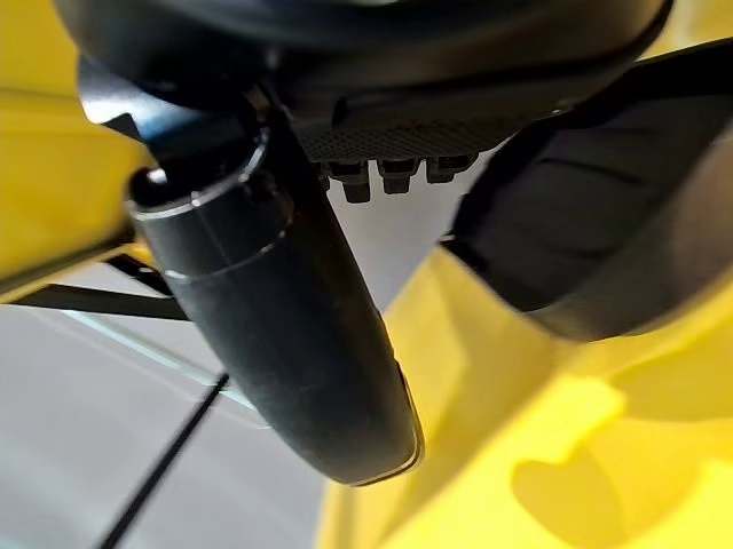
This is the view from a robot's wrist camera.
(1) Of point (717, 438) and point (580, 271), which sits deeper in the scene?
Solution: point (580, 271)
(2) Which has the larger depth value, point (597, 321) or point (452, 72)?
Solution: point (597, 321)
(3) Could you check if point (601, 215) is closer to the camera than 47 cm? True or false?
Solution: True.
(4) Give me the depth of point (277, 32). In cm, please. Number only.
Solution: 4.6
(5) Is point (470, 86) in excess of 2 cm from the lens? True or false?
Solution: True.
